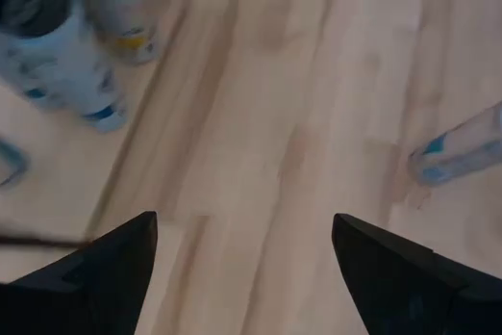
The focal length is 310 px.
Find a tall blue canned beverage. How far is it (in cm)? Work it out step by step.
Pixel: (489, 140)
Endpoints: (466, 121), (482, 168)
Apparent span = √((482 − 466)² + (168 − 121)²) = 50 px
Actual span ≈ 4.8 cm
Depth = focal length × actual span / apparent span = 310 × 4.8 / 50 = 29.8 cm
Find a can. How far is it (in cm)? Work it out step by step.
Pixel: (60, 56)
Endpoints: (33, 75), (96, 44)
Apparent span = √((96 − 33)² + (75 − 44)²) = 70 px
Actual span ≈ 5.5 cm
Depth = focal length × actual span / apparent span = 310 × 5.5 / 70 = 24.4 cm
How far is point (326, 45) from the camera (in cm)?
44.1
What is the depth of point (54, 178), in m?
0.334
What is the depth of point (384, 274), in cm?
8.0
